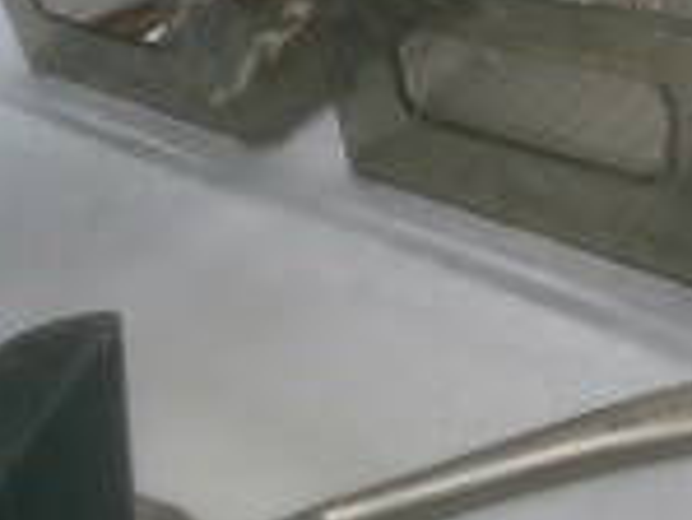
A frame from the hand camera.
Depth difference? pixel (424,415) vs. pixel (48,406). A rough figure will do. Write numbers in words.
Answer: Seventeen centimetres.
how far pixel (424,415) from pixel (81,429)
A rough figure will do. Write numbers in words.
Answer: Seventeen centimetres.
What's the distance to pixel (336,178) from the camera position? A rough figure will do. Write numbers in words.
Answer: Thirty-three centimetres.
